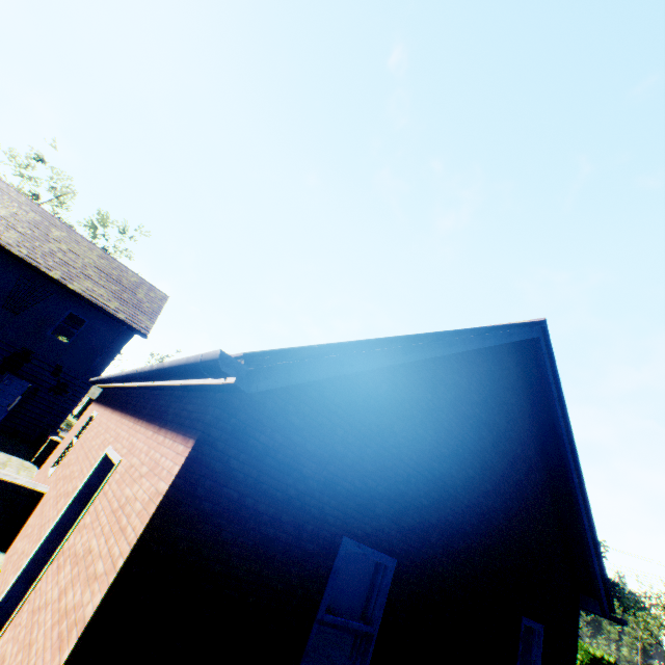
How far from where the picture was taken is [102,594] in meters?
2.42

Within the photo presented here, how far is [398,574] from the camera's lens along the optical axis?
427 cm

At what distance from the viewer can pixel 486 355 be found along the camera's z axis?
21.4 feet

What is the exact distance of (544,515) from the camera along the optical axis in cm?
729

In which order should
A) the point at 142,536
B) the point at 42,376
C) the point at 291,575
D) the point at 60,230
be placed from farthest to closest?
the point at 60,230 → the point at 42,376 → the point at 291,575 → the point at 142,536

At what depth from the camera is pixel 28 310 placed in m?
16.2

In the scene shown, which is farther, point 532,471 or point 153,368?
point 532,471

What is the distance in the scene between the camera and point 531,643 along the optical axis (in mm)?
6547

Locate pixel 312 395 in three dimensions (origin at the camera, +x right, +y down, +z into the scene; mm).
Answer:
(-229, 712, 3764)

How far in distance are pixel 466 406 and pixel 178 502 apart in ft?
15.5

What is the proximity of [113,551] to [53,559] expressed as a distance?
1.76 meters

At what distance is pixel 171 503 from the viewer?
2.74 meters

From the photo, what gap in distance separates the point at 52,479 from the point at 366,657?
283 inches

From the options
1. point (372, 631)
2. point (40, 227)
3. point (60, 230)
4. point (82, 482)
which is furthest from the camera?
point (60, 230)

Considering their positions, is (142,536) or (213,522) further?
(213,522)

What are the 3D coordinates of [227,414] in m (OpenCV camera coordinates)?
(-0.99, 0.77, 3.12)

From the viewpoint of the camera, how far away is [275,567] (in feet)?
10.6

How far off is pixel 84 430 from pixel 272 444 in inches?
283

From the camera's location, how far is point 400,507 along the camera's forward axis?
445 centimetres

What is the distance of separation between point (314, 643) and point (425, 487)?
6.70m

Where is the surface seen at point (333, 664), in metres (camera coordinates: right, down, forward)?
(0.01, 7.56, 7.57)

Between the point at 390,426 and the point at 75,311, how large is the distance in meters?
19.3

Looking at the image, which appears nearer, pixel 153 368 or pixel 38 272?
pixel 153 368
